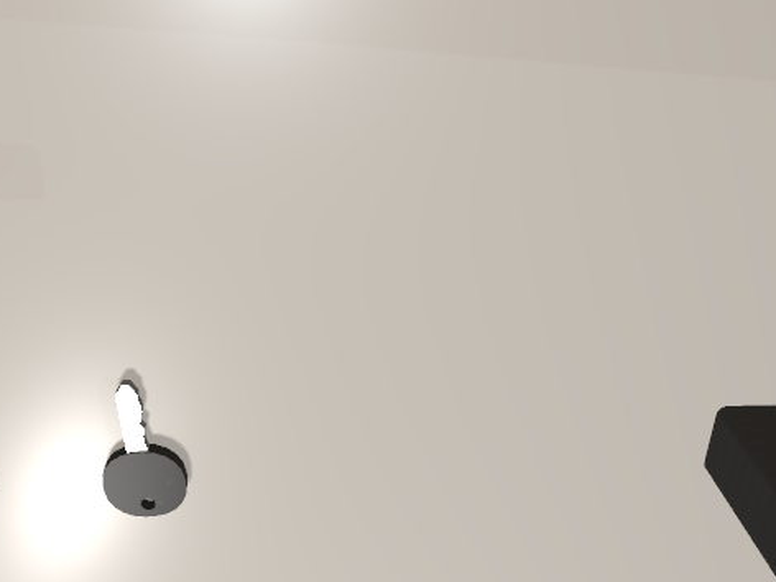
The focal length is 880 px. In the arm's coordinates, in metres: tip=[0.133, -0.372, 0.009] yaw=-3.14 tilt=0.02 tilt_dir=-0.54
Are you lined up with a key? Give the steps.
Key: at (142, 464)
Where the gripper would land: (323, 224)
Gap right in the picture ≈ -0.047 m
Gap up in the picture ≈ -0.067 m
Picture right, in the arm's axes = (cos(yaw), sin(yaw)) = (cos(-3.14), sin(-3.14)) = (-1.000, -0.002)
Picture up, in the arm's axes = (-sin(yaw), cos(yaw)) = (0.002, -1.000)
Move = gap right * picture right + gap up * picture up = -0.047 * (-1.000, -0.002) + (-0.067) * (0.002, -1.000) = (0.047, 0.067) m
Goal = tip + move = (0.133, -0.372) + (0.047, 0.067) = (0.180, -0.305) m
Distance to move = sqrt(0.047^2 + 0.067^2) = 0.082 m
Lined up (within 0.02 m)? 0.082 >= 0.02, so no
